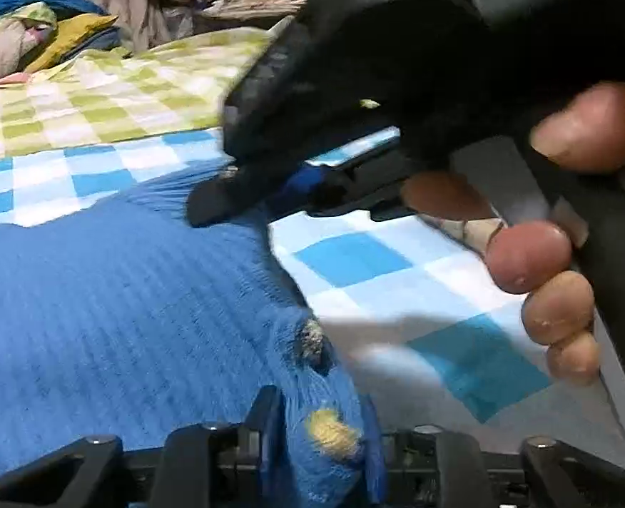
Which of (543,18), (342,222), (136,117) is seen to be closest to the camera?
(543,18)

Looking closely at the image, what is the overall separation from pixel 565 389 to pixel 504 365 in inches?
1.32

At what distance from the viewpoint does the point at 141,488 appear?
0.089 meters

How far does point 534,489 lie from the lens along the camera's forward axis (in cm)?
8.0

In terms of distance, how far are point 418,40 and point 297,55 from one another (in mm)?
27

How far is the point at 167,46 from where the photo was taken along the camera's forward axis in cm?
117.1

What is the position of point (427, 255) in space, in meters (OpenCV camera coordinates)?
(0.073, 0.001, 0.335)

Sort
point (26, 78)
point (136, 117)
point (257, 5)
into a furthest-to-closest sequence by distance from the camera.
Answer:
point (257, 5) → point (26, 78) → point (136, 117)

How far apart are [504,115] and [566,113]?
18 millimetres

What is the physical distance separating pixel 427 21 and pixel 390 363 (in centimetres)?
17.3

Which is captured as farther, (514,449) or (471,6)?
(514,449)

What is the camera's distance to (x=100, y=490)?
0.075 m

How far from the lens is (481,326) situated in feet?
0.889

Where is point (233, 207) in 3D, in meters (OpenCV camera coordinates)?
(-0.026, -0.016, 0.177)

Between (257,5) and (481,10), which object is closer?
(481,10)

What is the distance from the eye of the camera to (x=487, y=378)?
0.779 feet

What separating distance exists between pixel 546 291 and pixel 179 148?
492 mm

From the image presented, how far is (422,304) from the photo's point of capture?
0.287 meters

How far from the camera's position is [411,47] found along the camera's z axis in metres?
0.107

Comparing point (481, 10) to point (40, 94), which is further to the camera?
point (40, 94)

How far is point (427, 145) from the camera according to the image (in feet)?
0.453

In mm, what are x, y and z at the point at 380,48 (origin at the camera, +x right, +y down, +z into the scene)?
(14, -44, 108)

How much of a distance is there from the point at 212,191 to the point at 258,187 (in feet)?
0.067
